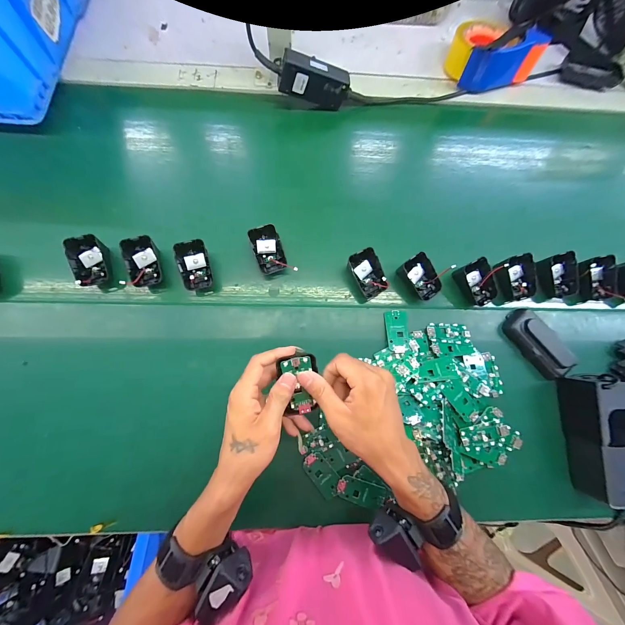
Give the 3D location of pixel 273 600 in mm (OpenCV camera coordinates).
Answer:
(-34, 251, 234)

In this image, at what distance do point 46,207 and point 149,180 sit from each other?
0.240m

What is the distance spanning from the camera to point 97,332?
38.0cm

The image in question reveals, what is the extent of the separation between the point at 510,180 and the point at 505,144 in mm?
71

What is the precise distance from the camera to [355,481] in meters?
0.358

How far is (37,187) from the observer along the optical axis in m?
0.613

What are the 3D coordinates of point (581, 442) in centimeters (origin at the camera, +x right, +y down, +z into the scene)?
(37.3, 17.9, 37.2)

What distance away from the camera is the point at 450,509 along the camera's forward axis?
0.272m

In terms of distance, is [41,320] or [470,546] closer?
[470,546]

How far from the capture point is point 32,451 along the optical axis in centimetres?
37.9

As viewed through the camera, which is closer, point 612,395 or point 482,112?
point 612,395

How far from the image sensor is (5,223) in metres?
0.597

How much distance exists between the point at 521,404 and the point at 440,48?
699 mm

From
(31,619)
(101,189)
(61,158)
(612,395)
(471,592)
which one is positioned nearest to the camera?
(471,592)

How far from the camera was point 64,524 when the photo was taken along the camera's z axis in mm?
397

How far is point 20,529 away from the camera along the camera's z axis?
35.7 cm

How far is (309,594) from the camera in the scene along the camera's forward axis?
23.7cm

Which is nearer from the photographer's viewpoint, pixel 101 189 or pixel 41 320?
pixel 41 320

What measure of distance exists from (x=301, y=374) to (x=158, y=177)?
768 mm

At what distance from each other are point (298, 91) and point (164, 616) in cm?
69.9

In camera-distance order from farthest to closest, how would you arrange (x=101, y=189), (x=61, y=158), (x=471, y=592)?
1. (x=101, y=189)
2. (x=61, y=158)
3. (x=471, y=592)

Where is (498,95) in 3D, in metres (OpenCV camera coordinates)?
(0.371, -0.432, 0.532)

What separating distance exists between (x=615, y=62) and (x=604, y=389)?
0.676 m
